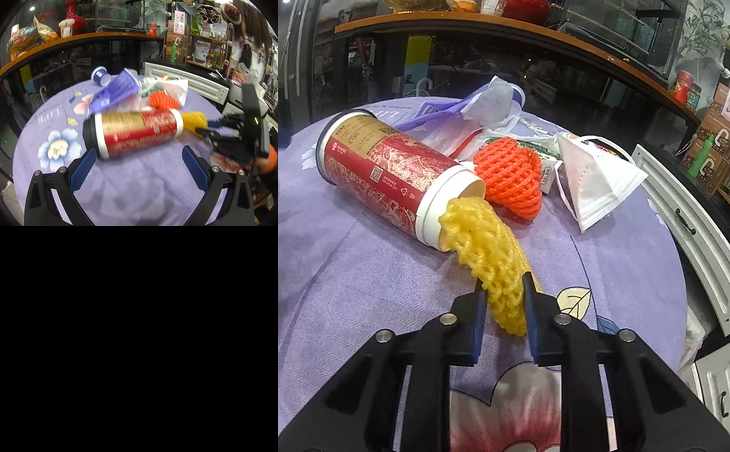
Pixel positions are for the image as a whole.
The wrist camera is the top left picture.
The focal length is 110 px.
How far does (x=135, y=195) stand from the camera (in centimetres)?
14.0

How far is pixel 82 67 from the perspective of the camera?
5.567 ft

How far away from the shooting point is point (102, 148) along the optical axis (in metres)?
0.148

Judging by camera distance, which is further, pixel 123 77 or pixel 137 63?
pixel 137 63

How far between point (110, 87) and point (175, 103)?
0.178m

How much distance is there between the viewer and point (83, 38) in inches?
16.52

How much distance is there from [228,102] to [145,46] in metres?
1.228

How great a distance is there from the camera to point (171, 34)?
829mm

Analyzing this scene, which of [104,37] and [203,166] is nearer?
[203,166]

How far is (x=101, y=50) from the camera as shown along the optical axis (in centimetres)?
159.1

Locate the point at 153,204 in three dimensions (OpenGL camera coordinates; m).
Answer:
(0.024, -0.141, -0.128)

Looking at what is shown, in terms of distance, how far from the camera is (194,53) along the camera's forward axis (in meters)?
0.807

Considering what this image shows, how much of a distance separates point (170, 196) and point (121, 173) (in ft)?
0.320

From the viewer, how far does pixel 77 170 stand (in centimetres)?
6.8

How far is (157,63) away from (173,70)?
0.595ft

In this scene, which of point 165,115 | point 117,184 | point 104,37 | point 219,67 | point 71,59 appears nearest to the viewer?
point 117,184

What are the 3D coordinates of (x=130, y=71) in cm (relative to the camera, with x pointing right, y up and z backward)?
(-2.3, 12.3, -27.0)
